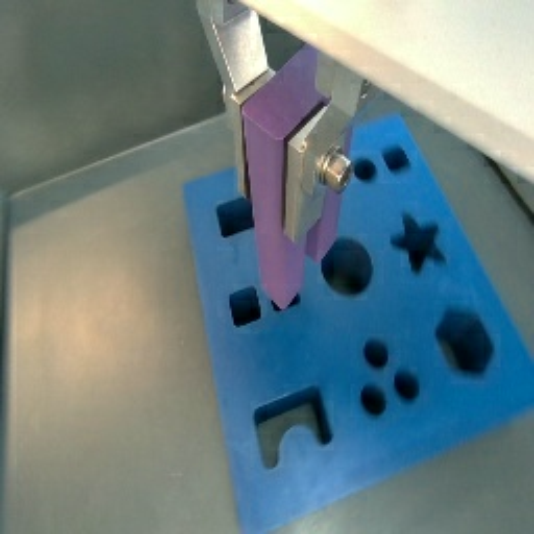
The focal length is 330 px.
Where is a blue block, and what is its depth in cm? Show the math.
Pixel: (409, 353)
Endpoints: (213, 364), (470, 249)
Apparent size = sqrt((470 - 213)**2 + (364 - 249)**2) = 282 px
True size ~ 22.8 cm
Distance from the camera = focal length * true size / apparent size = 330 * 22.8 / 282 = 26.7 cm
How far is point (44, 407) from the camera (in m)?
0.289
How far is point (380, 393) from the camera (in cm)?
24.0
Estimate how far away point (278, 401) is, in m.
0.243
